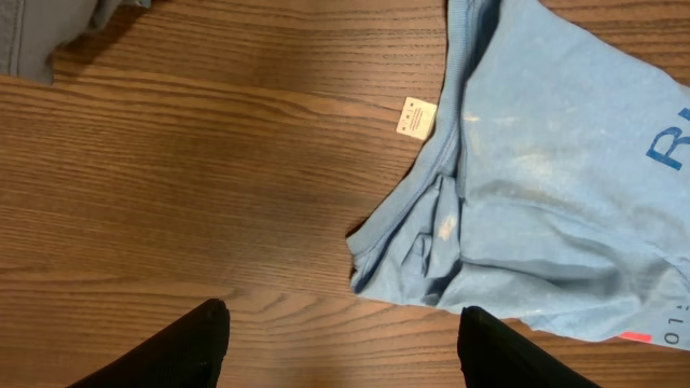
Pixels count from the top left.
In centimeters, what is the displacement from the camera's optical center to the small white tag? Use the axes x right, y down, z forward.
(5.1, -5.6, 25.1)
